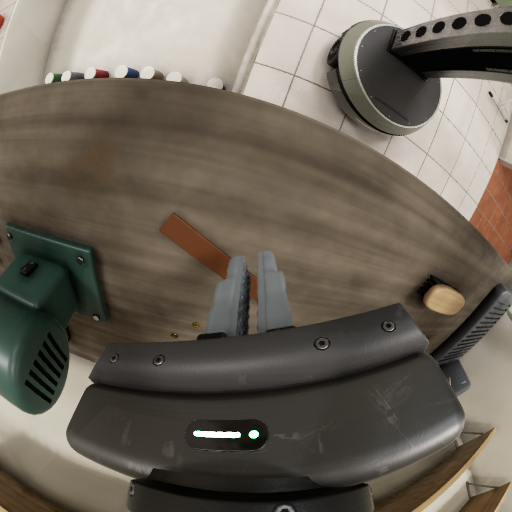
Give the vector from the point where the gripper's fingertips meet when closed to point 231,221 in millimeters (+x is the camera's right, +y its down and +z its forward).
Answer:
(-21, -39, 51)

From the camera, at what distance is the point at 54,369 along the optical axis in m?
0.149

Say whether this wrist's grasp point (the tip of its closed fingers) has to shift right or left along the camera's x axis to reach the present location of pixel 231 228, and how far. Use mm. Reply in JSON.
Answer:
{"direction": "left", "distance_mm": 22}

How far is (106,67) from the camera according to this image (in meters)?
0.217

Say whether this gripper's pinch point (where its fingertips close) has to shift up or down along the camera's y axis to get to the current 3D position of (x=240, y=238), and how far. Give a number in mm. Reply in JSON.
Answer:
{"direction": "up", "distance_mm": 24}

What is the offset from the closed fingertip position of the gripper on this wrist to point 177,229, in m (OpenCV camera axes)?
(-0.074, -0.032, 0.048)

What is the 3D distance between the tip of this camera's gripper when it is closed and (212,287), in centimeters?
11.4

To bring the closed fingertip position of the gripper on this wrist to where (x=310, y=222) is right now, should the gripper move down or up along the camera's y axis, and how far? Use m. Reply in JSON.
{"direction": "up", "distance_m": 0.040}

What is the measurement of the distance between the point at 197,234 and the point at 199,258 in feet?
0.093

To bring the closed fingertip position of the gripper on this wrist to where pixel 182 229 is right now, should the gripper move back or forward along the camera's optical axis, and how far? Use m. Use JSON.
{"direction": "forward", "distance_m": 0.048}

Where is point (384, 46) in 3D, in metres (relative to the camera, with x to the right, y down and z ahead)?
(0.493, -0.804, 0.458)

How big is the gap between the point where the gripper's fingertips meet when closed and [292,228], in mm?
77

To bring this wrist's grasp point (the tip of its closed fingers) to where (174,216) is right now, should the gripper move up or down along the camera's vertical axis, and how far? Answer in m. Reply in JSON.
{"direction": "up", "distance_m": 0.044}

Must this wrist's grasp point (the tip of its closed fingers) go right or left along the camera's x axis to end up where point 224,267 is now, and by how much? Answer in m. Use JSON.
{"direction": "left", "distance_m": 0.032}

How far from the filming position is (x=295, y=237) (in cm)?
21.8

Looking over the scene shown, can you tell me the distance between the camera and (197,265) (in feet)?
0.758

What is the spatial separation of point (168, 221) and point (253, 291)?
0.403ft

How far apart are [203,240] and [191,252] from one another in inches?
0.78

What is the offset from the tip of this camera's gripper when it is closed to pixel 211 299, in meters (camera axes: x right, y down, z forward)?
(-0.053, 0.047, 0.110)

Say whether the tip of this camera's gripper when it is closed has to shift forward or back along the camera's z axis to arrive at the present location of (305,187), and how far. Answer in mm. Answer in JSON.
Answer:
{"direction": "forward", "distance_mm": 35}
